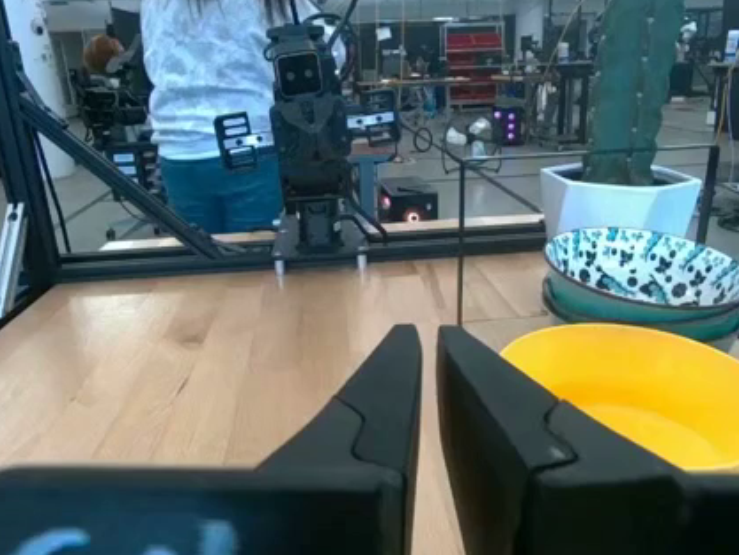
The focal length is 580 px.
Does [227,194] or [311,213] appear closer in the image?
[311,213]

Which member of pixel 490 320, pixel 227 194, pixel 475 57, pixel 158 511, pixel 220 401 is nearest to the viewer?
pixel 158 511

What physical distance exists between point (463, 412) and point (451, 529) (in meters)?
0.299

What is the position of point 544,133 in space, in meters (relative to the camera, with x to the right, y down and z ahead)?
(1.378, -1.129, 4.558)

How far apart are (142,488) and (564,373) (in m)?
0.309

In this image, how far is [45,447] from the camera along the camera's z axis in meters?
0.446

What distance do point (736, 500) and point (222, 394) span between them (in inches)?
19.94

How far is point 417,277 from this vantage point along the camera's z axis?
0.764m

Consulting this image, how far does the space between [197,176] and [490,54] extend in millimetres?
3742

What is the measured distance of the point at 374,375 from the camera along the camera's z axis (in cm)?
8.4

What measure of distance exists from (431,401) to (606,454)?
390 millimetres

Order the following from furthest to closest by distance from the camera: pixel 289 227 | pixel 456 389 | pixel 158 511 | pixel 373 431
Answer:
pixel 289 227 > pixel 456 389 > pixel 373 431 > pixel 158 511

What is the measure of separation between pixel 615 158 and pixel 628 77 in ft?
0.239

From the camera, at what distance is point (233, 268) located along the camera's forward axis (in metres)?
0.846

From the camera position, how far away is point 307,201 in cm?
75.4

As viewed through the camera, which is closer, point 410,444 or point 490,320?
point 410,444

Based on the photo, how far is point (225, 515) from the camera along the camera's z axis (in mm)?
36

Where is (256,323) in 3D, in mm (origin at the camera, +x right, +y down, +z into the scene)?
(-127, 52, 656)

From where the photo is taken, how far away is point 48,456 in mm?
436

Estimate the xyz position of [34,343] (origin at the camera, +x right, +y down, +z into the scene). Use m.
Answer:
(-0.371, 0.073, 0.644)

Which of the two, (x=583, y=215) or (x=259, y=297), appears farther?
(x=259, y=297)

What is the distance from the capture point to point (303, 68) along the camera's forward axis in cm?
57.7

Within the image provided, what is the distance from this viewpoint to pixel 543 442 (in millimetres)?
65
